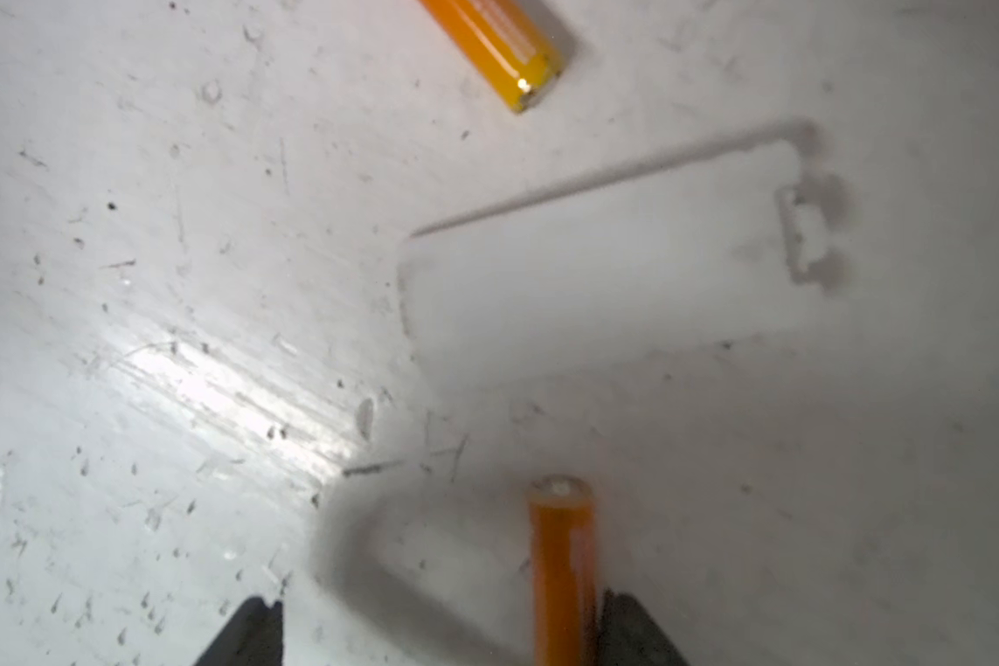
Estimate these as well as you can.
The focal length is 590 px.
- the battery located at (498,38) left-right offset from the jaws: 9 mm to the right
- Up/down (gripper camera) from the tool axis to the battery located at (498,38): up
- axial distance tip to the battery located at (498,38): 27 mm
